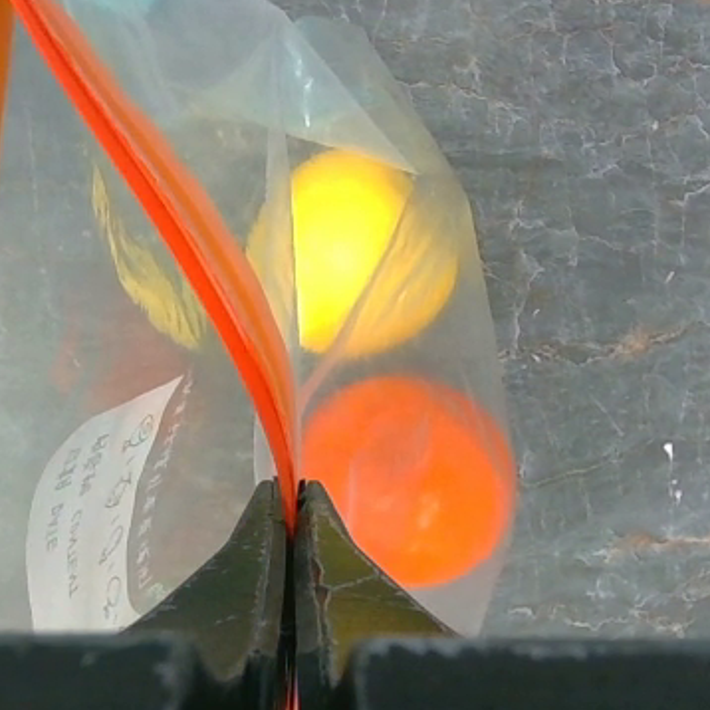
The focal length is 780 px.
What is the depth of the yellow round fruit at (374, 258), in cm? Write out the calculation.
Real size ≈ 8.5 cm
Edges: (371, 159), (378, 352)
Size in the image = √((378 - 371)² + (352 - 159)²) = 193 px
Depth = focal length · real size / size in the image = 780 · 8.5 / 193 = 34.4 cm
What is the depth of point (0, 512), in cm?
34.5
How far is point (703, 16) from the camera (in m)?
0.366
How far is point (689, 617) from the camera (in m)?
0.397
